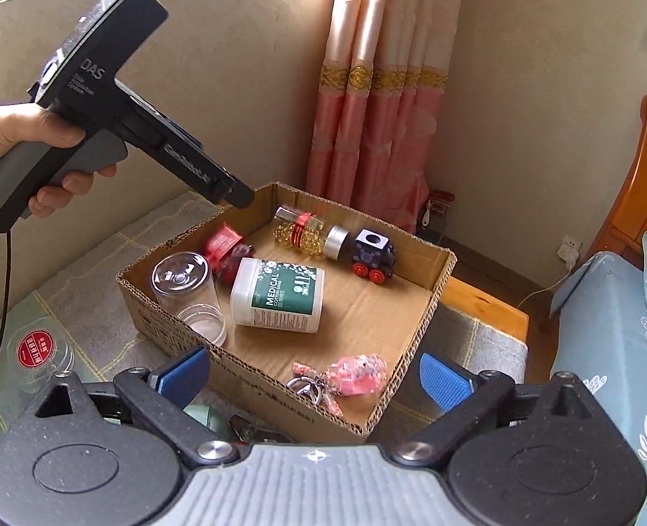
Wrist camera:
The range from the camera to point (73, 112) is 13.8 centimetres.
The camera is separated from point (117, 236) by 42.0 centimetres.
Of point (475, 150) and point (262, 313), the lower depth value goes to point (262, 313).
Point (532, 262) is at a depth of 122.6 centimetres.
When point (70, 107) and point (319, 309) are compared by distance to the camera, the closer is point (70, 107).
